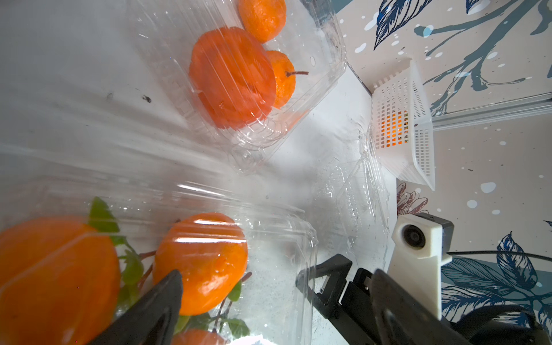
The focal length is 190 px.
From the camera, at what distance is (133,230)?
0.15 m

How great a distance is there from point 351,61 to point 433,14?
0.17 meters

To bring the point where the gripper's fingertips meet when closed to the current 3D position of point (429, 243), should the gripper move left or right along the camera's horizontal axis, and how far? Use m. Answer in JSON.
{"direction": "right", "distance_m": 0.138}

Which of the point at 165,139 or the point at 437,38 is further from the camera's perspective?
the point at 437,38

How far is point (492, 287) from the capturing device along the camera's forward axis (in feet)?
1.75

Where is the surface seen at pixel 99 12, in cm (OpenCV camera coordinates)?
(-12.9, -10.7, 14.1)

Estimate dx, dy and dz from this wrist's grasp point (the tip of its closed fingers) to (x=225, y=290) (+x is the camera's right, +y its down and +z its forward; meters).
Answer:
(-0.035, 0.030, 0.041)

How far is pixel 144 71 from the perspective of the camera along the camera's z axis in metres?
0.16

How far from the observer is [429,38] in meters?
0.43

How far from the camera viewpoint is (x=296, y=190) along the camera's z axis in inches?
11.53

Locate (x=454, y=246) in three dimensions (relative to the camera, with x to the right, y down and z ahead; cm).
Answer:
(56.8, 23.0, 60.9)

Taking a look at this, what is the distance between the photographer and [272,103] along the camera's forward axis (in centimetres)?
17.5

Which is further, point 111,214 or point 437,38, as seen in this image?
point 437,38

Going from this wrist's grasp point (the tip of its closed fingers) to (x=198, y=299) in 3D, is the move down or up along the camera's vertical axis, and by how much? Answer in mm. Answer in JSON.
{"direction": "down", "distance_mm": 28}

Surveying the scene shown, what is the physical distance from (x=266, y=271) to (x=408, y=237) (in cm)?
16.0

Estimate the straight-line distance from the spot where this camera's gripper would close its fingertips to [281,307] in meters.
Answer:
0.20

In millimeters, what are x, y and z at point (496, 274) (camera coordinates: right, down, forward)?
(613, 275, 535)

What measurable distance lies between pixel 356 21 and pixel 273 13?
0.935ft

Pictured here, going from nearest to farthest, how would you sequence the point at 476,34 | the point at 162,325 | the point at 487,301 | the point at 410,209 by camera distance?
the point at 162,325 < the point at 476,34 < the point at 487,301 < the point at 410,209

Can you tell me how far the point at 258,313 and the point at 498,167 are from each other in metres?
0.79

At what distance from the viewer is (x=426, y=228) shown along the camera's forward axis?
0.570ft

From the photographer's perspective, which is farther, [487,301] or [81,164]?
[487,301]

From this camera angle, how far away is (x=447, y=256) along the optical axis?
184 mm

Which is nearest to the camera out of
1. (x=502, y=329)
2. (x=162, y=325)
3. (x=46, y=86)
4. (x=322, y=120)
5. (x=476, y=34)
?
(x=162, y=325)

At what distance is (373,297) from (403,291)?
0.02 metres

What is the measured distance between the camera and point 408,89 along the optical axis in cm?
46.8

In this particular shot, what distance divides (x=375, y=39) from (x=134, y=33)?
485mm
